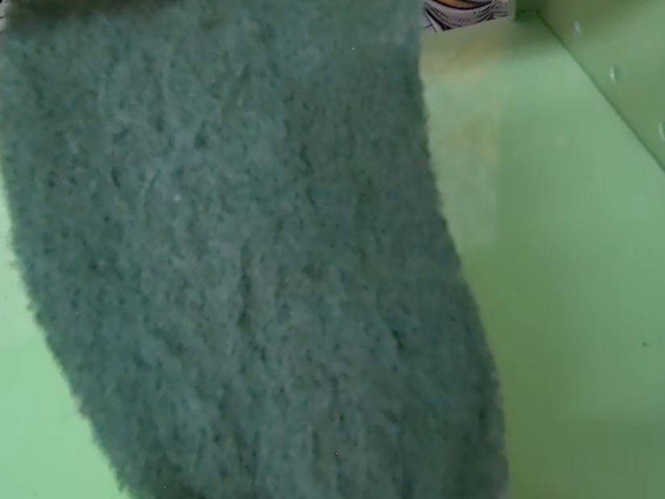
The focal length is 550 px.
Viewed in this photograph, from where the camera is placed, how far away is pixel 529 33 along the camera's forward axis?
21.9 cm

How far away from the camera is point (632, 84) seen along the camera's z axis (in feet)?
0.549

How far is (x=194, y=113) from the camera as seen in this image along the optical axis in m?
0.072

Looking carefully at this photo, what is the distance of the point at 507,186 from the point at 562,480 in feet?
0.269

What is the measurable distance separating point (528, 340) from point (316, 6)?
0.308ft

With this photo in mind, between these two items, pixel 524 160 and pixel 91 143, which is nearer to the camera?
pixel 91 143

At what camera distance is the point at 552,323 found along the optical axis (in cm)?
13.6

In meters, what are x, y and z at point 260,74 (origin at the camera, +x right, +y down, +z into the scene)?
(-0.010, -0.022, 0.073)

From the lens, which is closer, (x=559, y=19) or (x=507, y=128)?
(x=507, y=128)

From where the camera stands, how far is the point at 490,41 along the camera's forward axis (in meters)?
0.221

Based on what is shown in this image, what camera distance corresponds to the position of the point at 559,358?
0.130m

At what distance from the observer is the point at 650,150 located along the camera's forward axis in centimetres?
16.5

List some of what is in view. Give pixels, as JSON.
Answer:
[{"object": "dark green sponge", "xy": [239, 245]}]

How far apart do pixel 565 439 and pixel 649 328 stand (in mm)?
34

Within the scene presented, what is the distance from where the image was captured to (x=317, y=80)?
0.073 metres

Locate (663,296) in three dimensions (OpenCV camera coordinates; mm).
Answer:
(80, 10, 135)

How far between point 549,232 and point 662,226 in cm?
2.8
